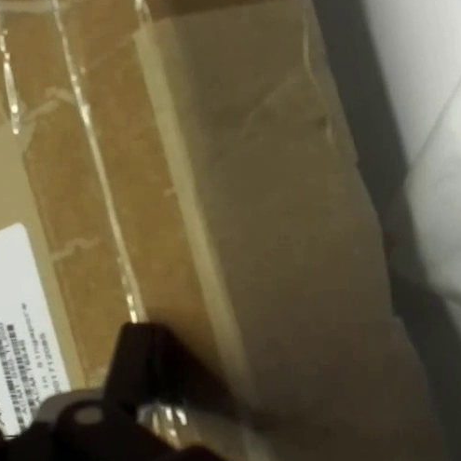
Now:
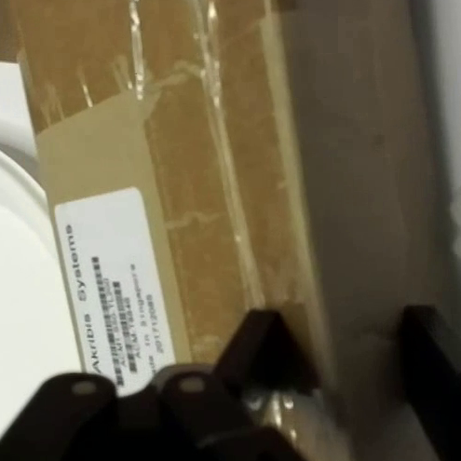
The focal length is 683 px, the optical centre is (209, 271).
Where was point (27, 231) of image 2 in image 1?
out of view
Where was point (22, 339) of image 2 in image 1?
out of view
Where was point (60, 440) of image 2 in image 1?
on the gripper
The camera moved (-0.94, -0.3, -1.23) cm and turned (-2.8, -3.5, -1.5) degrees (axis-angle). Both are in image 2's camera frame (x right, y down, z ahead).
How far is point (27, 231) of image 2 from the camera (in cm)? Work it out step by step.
Match in image 1: out of view, so can't triangulate
Depth by eye: about 30.3 cm
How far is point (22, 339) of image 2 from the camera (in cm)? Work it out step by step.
Match in image 1: out of view, so can't triangulate
Depth by eye: about 32.1 cm
